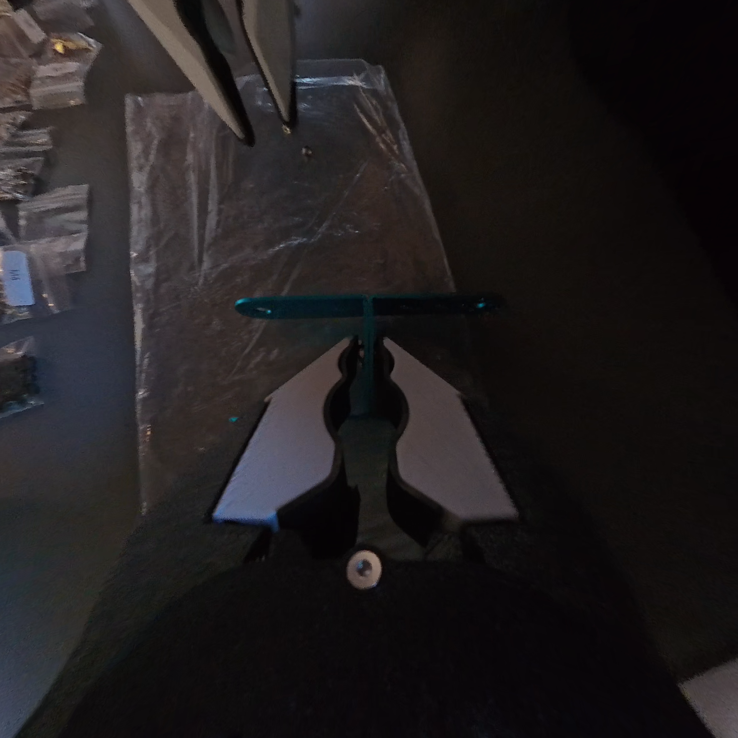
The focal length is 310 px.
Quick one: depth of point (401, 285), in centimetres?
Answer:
17.2 cm
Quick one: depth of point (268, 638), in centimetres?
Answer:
4.4 cm
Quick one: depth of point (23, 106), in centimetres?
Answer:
20.5 cm
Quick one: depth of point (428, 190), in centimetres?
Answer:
18.6 cm
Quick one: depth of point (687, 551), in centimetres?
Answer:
13.9 cm
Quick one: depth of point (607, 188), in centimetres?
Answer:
18.4 cm
